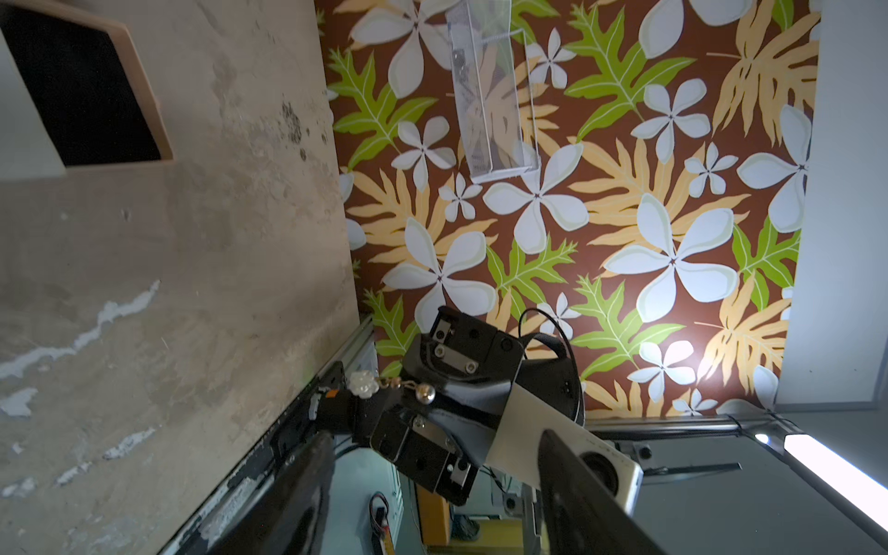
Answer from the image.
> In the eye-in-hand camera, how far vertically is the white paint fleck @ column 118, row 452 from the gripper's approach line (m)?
Looks like 0.124 m down.
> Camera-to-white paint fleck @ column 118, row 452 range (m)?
That's 0.227 m.
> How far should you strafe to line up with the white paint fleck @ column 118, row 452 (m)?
For the white paint fleck @ column 118, row 452: 0.236 m to the left.
